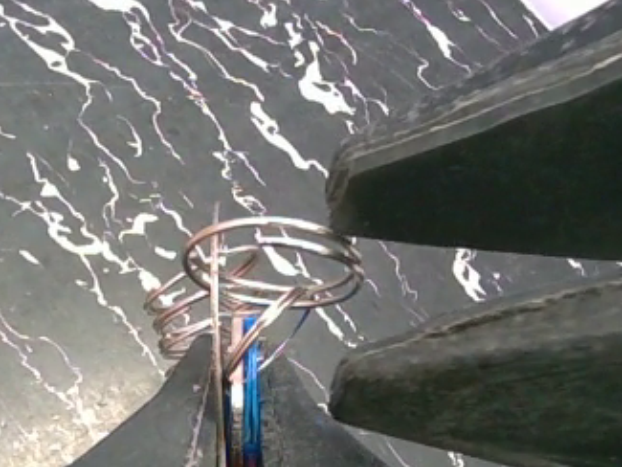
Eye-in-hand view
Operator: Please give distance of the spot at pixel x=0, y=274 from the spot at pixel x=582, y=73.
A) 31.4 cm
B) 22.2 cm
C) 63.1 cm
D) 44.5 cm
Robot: A)
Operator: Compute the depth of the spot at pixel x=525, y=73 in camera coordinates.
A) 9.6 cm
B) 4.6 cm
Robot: A)
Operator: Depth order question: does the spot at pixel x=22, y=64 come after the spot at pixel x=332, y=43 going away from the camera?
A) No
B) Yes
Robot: A)
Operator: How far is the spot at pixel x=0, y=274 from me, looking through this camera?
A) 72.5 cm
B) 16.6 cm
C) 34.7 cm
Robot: C)
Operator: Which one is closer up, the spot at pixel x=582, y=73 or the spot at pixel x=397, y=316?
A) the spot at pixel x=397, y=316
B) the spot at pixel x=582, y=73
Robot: B)
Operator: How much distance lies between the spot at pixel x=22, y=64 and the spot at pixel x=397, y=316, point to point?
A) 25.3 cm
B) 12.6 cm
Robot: A)
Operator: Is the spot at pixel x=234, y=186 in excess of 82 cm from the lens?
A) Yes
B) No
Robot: B)
